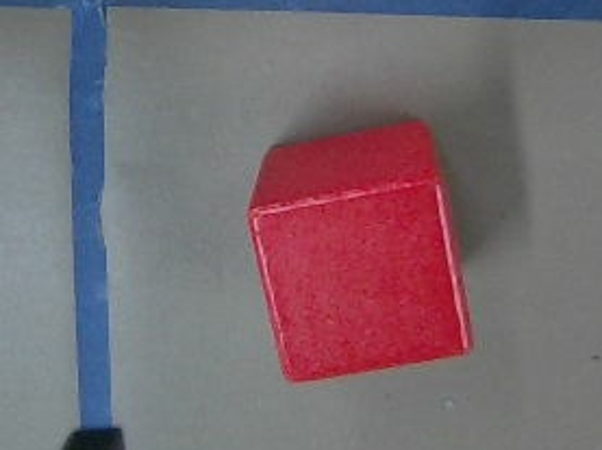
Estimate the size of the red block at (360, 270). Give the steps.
Actual span ≈ 6.4 cm
Edges: (336, 138), (378, 369)
Span in the image = √((378 − 336)² + (369 − 138)²) = 235 px
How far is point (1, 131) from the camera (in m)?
0.294
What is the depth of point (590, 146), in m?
0.294
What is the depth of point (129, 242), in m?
0.302
